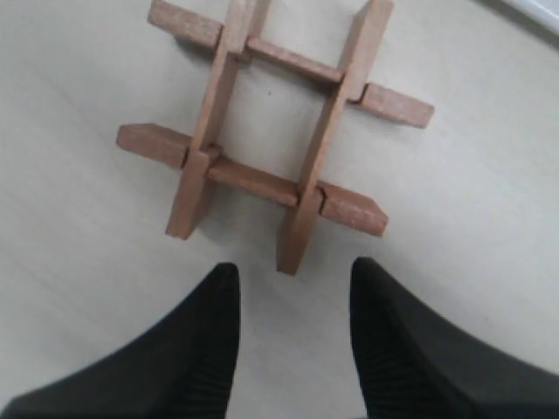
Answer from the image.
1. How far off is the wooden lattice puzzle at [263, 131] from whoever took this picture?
It's 0.136 meters away.
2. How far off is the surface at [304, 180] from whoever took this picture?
It's 0.124 meters away.
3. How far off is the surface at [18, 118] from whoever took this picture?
It's 0.135 meters away.
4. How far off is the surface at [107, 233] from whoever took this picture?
It's 0.143 meters away.
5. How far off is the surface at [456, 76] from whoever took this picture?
It's 0.134 meters away.
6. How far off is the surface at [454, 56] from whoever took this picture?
It's 0.132 meters away.
